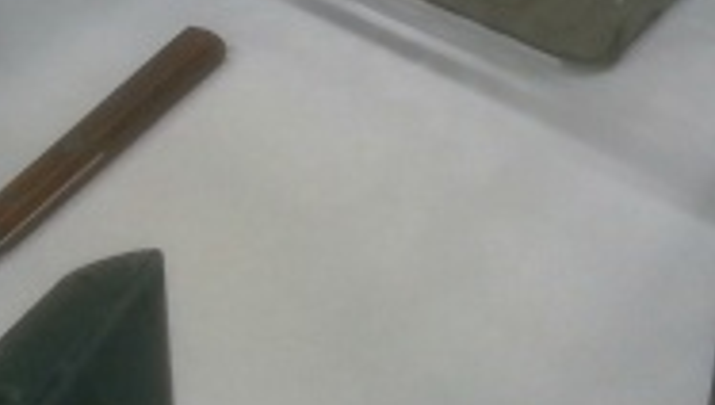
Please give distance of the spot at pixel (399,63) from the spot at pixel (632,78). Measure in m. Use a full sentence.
The vector from the spot at pixel (399,63) to the spot at pixel (632,78) has a length of 0.07 m.

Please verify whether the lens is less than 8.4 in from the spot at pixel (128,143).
No

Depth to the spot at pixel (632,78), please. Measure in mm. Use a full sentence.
The distance from the camera to the spot at pixel (632,78) is 250 mm.

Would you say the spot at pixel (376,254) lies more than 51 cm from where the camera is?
No

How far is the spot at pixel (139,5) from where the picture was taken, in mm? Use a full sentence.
Seen from the camera, the spot at pixel (139,5) lies at a depth of 319 mm.

